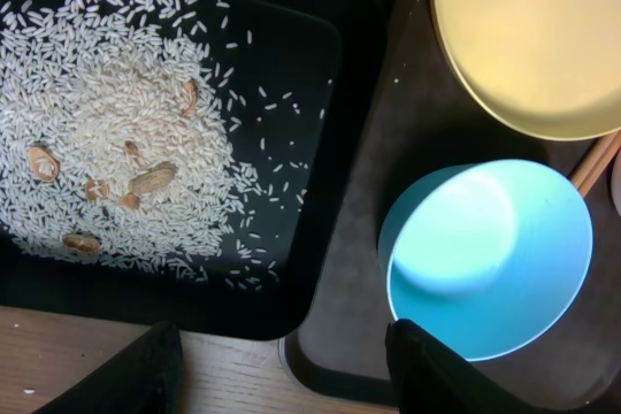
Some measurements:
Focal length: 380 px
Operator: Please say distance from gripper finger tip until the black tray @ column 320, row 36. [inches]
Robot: 6.6 inches in a straight line.
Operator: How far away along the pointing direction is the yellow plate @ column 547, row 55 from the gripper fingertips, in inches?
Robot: The yellow plate @ column 547, row 55 is 6.6 inches ahead.
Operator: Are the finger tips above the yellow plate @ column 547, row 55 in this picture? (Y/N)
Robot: N.
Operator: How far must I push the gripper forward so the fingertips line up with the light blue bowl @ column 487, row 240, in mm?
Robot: I'd say 142 millimetres.
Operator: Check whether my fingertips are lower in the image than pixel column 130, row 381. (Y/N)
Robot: N.
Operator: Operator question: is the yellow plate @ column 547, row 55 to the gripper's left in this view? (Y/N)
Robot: N
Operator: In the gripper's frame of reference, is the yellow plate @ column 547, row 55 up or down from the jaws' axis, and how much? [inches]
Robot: For the arm to point straight at the yellow plate @ column 547, row 55, its up/down shift in the gripper's frame is 2.2 inches up.
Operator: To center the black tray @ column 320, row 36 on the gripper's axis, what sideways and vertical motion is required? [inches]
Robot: In the end effector's frame, pointing the fingers straight at the black tray @ column 320, row 36 calls for a shift of 0.9 inches to the right and 2.6 inches up.
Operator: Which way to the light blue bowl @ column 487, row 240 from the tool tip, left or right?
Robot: I'd say right.
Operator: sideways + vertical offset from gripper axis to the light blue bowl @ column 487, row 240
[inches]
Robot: Move the gripper 5.4 inches to the right and 2.2 inches down.
